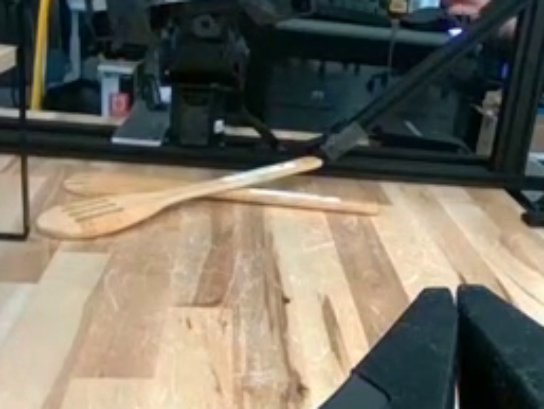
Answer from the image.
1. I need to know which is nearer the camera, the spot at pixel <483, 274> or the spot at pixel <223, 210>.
spot at pixel <483, 274>
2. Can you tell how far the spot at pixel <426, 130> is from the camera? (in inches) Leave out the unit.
35.7
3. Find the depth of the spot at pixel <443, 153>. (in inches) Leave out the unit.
33.4
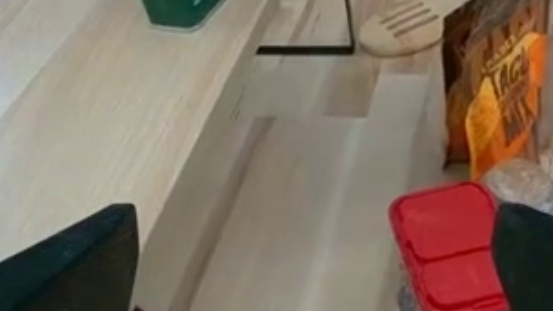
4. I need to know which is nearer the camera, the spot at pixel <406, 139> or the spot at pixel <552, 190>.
spot at pixel <552, 190>
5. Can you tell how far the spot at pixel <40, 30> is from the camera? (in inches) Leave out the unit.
13.3
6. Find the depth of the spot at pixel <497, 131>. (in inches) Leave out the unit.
13.5
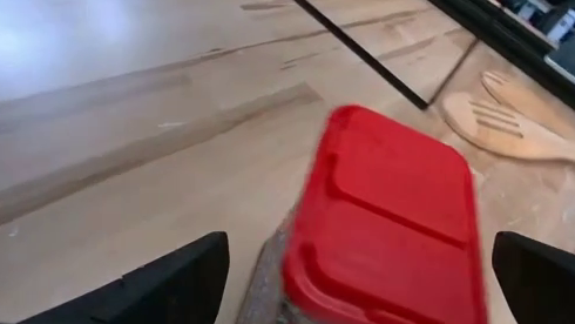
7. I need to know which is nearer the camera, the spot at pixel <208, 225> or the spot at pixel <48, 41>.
spot at pixel <208, 225>
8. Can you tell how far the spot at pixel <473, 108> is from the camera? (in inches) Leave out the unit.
11.6
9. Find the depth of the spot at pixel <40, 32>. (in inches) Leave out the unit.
8.5
